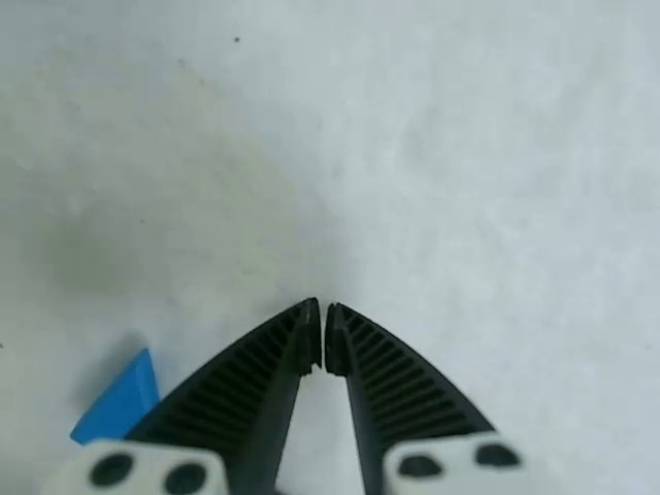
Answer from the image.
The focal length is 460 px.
If you measured straight from the point at (498,198) to the point at (465,435) with a ruler, what would you get, in mm? Format: JSON

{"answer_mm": 55}

What distance is there between the point at (6,376) and the point at (633,283), in mm? Format: JSON

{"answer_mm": 174}

What's the camera's distance to the point at (74,241), in mm? Format: JSON

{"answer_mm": 119}

farther from camera: the point at (6,376) or the point at (498,198)? Format: JSON

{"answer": "point at (6,376)"}

I'd like the distance from the camera to the point at (369,249). In mm, please. Format: JSON

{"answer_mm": 115}

is the point at (465,435) more distant from the lens than the point at (633,283)
Format: JSON

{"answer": false}

What's the distance between the point at (369,249) and the point at (74,241), in mm? Format: JSON

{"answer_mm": 75}

What's the distance to the point at (302,120) from the camera position, in mm? Format: JSON

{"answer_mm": 105}

